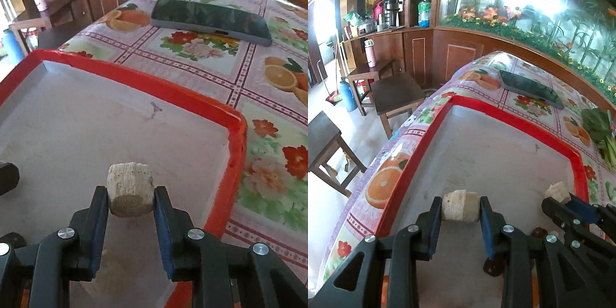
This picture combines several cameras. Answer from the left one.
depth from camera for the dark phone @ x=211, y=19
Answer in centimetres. 23.8 cm
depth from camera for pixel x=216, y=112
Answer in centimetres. 14.7 cm
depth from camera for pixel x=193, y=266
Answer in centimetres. 7.1 cm
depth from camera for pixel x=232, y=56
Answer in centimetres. 21.5 cm
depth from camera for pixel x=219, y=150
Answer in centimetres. 15.4 cm
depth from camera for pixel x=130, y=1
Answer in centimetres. 27.8 cm
